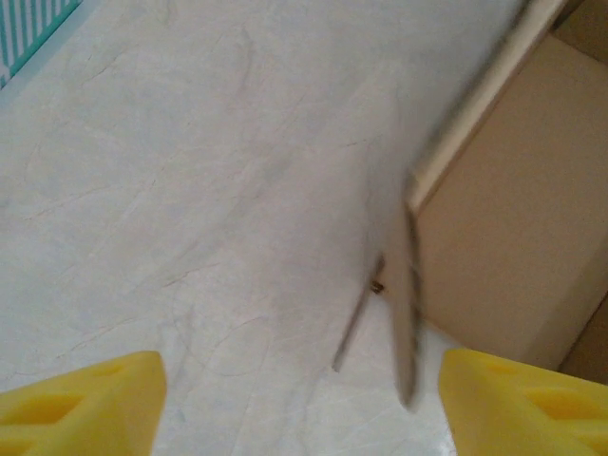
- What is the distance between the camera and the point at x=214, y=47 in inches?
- 12.7 inches.
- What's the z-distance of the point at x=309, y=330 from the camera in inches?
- 11.8 inches.
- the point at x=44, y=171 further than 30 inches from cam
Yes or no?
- No.
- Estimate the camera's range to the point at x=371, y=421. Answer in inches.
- 11.5 inches.
